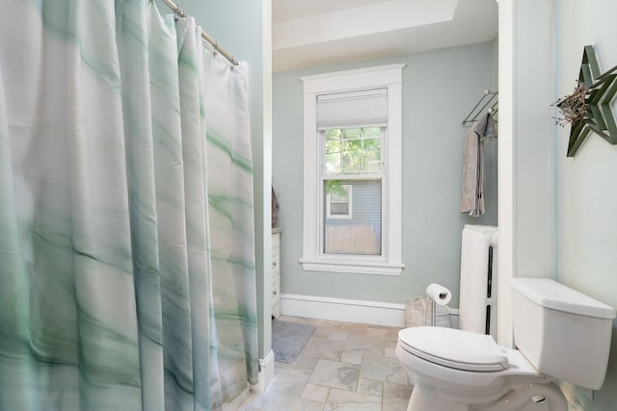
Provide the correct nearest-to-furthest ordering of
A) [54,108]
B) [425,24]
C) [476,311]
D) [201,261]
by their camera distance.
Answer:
[54,108], [201,261], [476,311], [425,24]

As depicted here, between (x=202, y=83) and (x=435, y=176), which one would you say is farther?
(x=435, y=176)

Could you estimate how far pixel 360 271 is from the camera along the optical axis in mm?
2641

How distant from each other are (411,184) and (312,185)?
89 cm

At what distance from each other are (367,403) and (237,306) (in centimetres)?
87

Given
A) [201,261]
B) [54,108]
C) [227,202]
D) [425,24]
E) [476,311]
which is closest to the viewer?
[54,108]

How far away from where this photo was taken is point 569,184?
1268 millimetres

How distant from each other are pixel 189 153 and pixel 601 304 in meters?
1.58

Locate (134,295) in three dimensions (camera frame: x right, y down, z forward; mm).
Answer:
(-512, 267, 850)

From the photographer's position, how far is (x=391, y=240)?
255cm

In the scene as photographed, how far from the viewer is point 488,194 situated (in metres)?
2.30

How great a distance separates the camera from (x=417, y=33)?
2.28 meters

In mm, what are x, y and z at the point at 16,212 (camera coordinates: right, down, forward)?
(-719, 17, 712)

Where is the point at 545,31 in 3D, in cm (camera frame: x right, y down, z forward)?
(110, -81, 135)

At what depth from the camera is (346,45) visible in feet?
8.07

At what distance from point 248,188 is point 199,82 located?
538mm

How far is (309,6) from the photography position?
7.71 ft

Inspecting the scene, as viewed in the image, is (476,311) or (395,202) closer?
(476,311)

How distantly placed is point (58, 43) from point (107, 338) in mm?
801

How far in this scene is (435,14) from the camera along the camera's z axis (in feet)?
7.06

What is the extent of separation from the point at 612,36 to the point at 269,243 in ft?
5.67

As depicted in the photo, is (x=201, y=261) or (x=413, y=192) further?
(x=413, y=192)

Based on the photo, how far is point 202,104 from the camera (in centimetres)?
124
